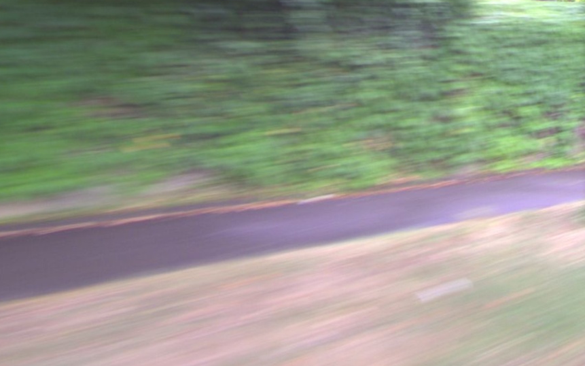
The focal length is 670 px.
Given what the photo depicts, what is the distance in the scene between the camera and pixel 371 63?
823cm

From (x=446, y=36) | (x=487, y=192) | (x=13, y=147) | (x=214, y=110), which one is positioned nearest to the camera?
(x=13, y=147)

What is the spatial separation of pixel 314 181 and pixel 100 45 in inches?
105

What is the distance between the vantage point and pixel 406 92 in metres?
8.61

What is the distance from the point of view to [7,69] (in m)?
6.20

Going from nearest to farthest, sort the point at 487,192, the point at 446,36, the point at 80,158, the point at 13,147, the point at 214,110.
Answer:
the point at 13,147
the point at 80,158
the point at 214,110
the point at 487,192
the point at 446,36

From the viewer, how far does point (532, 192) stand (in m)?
8.06

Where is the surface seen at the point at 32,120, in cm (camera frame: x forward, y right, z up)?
(640, -225, 56)

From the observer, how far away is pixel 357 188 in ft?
26.6

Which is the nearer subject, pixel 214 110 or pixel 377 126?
pixel 214 110

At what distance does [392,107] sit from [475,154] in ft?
4.83

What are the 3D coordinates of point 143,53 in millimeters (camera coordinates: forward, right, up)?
(6759, -1415, 1215)

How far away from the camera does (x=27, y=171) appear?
6.38 meters

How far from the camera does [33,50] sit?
6.30 m

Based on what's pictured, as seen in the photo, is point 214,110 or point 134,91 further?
point 214,110

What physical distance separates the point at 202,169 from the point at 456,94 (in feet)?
12.0

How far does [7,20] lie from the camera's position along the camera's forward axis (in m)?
6.18

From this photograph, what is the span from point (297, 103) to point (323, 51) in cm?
84

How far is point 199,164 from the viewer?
7.32 meters

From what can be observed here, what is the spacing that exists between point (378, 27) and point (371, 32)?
174mm

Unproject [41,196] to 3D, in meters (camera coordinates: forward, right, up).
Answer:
(6.55, -2.19, -0.08)

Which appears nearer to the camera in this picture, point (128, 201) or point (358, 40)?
point (128, 201)

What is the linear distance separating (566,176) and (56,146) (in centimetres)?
662
